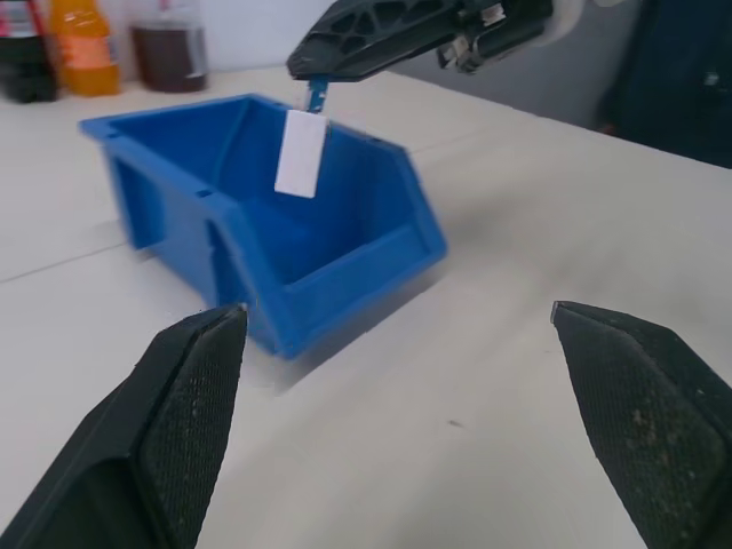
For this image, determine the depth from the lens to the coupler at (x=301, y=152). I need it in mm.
191 mm.
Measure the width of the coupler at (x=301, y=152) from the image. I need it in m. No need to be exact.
Probably around 0.02 m.
